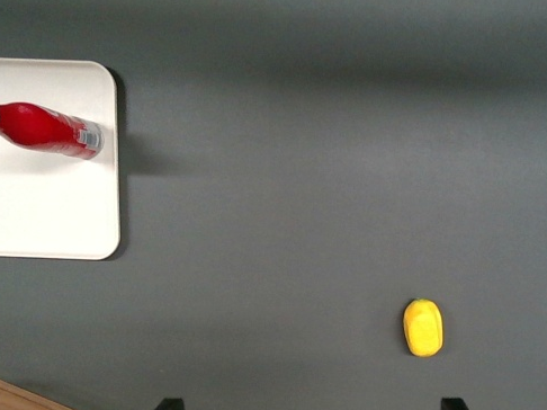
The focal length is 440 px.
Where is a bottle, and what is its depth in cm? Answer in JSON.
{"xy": [30, 126], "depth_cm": 46.4}
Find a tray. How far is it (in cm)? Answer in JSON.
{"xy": [45, 205], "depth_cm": 60.4}
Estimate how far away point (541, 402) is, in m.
0.635
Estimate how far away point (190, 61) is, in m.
0.578
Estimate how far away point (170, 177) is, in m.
0.598
